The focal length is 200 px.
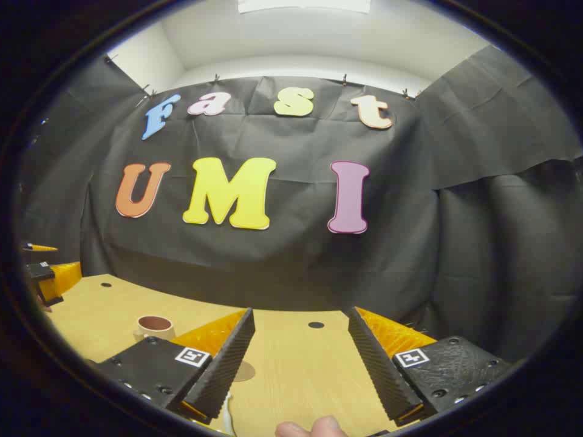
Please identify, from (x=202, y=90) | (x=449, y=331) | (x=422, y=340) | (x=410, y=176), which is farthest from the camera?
(x=202, y=90)

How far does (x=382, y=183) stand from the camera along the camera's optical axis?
76.0cm

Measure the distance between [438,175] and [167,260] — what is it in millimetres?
1274

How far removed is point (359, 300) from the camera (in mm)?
694

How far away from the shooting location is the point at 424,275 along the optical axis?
2.075ft

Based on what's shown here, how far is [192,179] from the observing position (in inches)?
31.60

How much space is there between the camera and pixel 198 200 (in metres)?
0.783

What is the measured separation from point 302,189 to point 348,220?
0.763 feet

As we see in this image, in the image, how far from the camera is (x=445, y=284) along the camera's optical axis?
53.2 cm

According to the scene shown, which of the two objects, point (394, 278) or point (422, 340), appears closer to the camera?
point (422, 340)

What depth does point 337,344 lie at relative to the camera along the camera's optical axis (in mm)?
428

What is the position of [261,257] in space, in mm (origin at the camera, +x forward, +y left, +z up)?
(721, 116, -168)

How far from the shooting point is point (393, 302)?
0.644 meters

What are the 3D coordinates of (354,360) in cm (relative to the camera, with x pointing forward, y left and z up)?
(33.4, -14.6, -39.2)

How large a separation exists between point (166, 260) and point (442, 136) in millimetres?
1436

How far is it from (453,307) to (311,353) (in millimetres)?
550

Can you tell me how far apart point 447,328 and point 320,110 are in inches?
52.12

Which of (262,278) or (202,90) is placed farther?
(202,90)

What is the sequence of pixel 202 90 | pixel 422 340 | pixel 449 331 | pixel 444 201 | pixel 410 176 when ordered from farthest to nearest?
1. pixel 202 90
2. pixel 410 176
3. pixel 444 201
4. pixel 449 331
5. pixel 422 340

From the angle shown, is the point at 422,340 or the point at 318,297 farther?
the point at 318,297

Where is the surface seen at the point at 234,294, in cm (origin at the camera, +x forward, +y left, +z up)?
(70.1, 23.2, -33.9)

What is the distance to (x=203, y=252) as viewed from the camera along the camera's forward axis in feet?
2.357

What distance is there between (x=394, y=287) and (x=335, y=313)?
0.268 m
